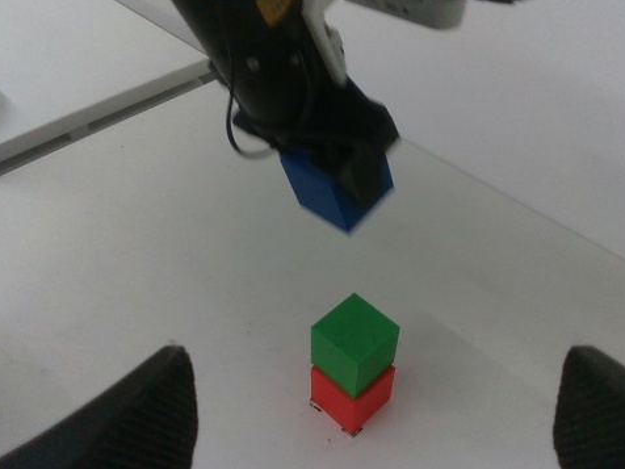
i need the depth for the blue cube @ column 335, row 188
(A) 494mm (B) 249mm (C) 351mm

C

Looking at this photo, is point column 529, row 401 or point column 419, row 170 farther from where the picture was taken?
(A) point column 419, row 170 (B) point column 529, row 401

A

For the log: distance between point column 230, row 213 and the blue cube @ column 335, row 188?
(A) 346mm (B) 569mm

A

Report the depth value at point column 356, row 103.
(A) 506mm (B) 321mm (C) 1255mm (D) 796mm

B

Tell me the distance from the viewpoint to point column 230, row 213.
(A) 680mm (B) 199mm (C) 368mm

A

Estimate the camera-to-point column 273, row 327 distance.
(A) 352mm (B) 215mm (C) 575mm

C

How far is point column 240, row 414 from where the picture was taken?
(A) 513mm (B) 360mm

A

